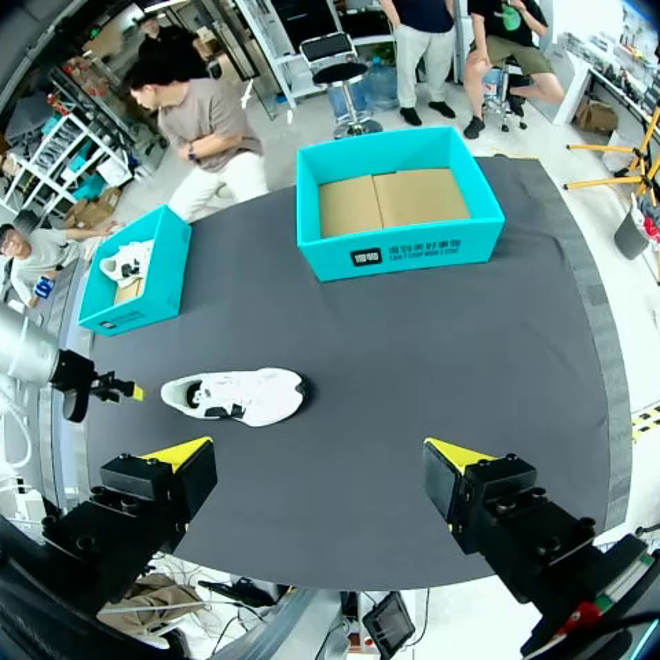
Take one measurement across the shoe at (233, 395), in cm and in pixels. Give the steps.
Actual size ~ 9.0 cm
Edges: (232, 371), (235, 418)
Size in the image = sqrt((235 - 232)**2 + (418 - 371)**2) = 47 px
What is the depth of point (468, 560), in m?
0.373
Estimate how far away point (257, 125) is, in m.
2.199
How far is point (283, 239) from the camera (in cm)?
67.2
